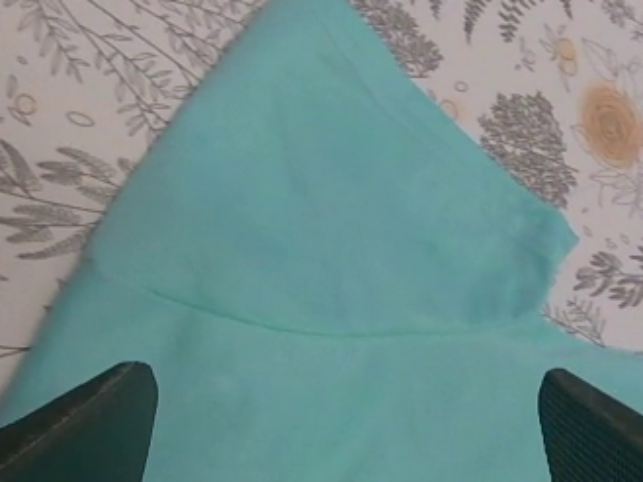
> Check whether the distance from the camera to point (559, 332) exceeds 800 mm. (yes/no)
No.
> Depth reading at point (96, 213)?
246 mm.
> Find the real distance, not the image one, between point (559, 332) and point (460, 479).
I'd say 82 mm.
> Depth-wise, which is further back, point (460, 479) or point (587, 469)?
Point (460, 479), by depth.
> Which one is more in the foreground, point (608, 57) or point (503, 301)?
Point (503, 301) is in front.
> What depth would a depth sensor at the camera report for point (309, 40)?
293 mm, roughly.
